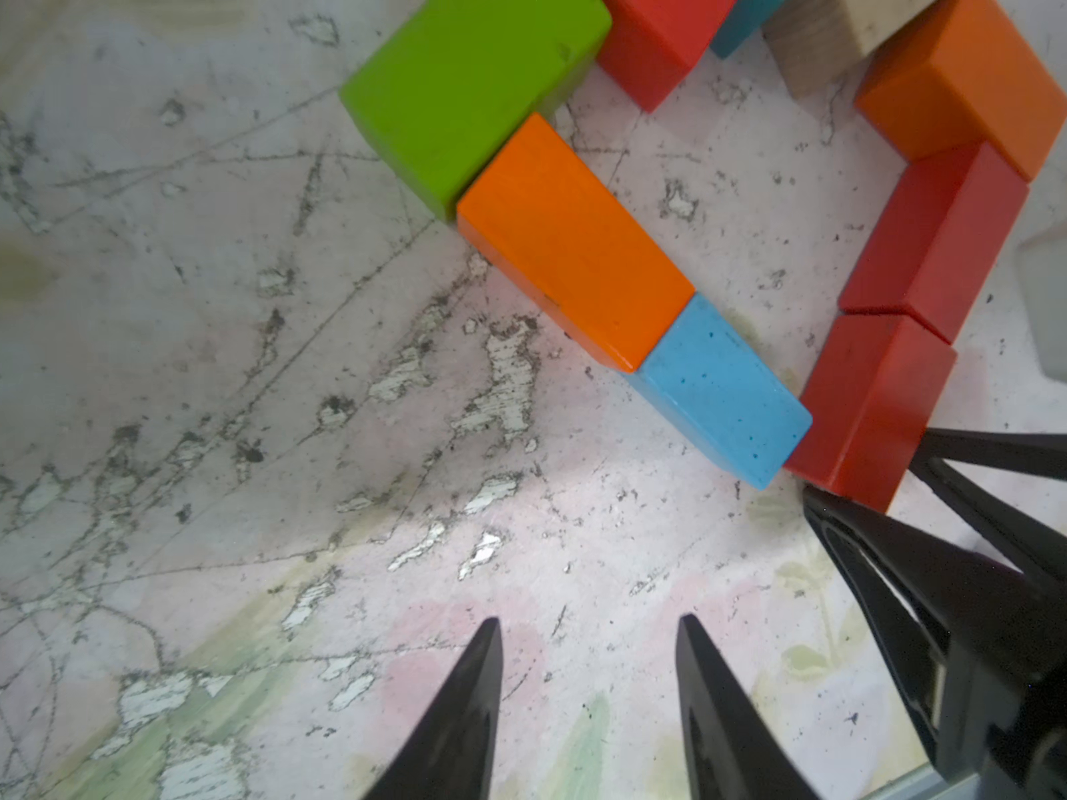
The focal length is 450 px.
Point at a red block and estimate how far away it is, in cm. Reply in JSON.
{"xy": [948, 218], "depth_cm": 14.7}
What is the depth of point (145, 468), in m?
0.120
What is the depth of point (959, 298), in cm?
15.3
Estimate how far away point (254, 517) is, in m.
0.129
